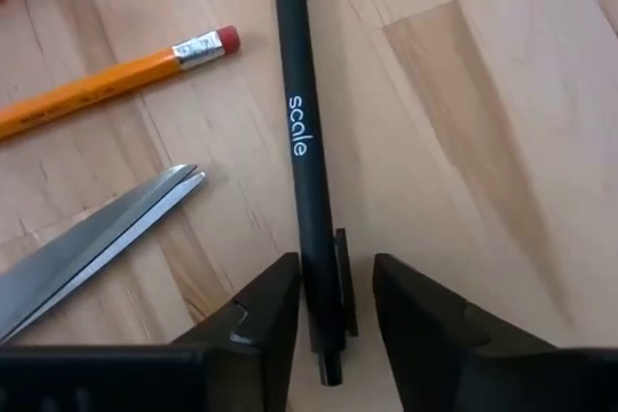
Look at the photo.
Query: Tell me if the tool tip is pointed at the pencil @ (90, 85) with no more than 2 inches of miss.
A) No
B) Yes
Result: A
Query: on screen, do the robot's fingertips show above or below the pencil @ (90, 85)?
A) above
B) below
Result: B
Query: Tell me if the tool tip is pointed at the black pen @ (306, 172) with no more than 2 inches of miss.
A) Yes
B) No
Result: A
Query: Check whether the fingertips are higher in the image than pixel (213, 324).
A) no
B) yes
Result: B
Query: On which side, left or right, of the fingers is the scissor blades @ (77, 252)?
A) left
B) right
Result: A
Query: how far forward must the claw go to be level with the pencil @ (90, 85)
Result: 1.1 centimeters
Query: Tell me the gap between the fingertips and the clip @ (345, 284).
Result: 0.6 centimeters
